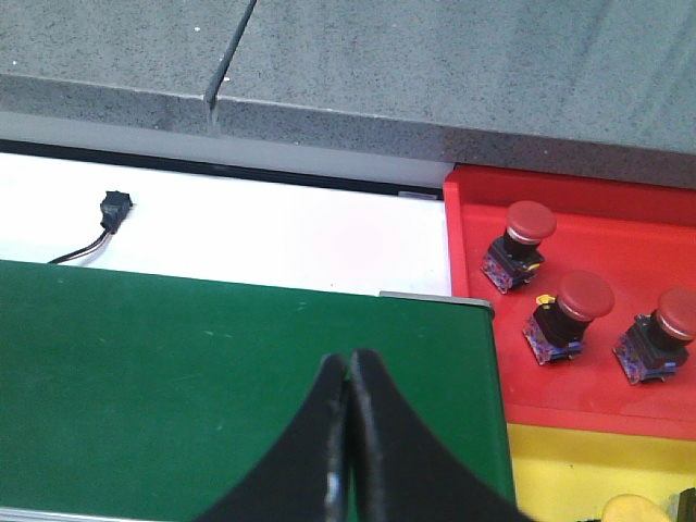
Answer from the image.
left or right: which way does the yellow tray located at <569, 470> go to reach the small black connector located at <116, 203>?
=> Left
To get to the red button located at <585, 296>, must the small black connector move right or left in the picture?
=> Right
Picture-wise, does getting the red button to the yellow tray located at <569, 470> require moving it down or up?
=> Down
